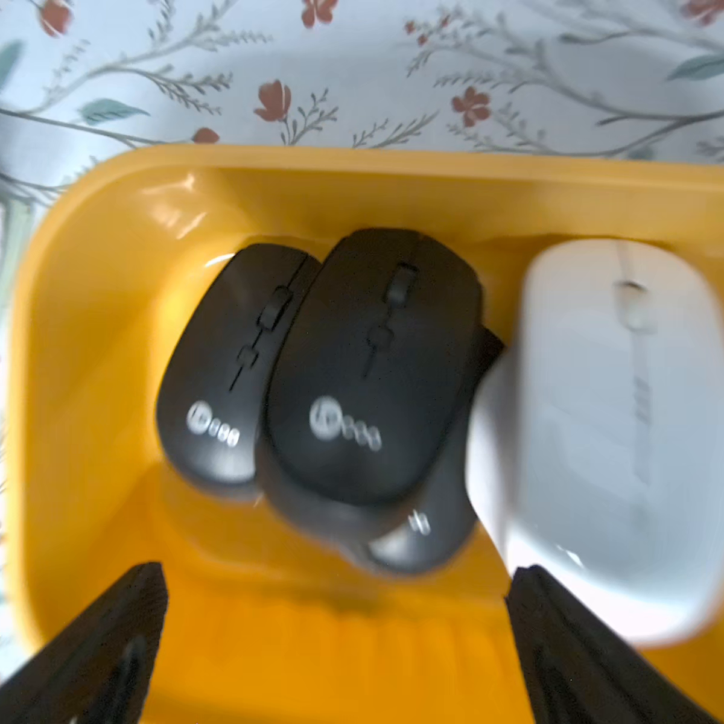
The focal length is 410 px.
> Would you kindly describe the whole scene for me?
A yellow-orange plastic bin holds several black and white computer mice, some piled on top of others. It sits on a pale surface with a floral pattern of branches, leaves and reddish flowers. Two dark gripper fingers reach in from the bottom corners of the view.
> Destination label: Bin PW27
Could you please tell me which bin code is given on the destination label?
Bin PW27
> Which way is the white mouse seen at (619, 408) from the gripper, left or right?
right
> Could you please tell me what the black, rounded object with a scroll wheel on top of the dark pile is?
It is a black computer mouse with a white logo.
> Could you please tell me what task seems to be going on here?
The gripper seems to be picking computer mice out of a yellow-orange bin or placing them into it.
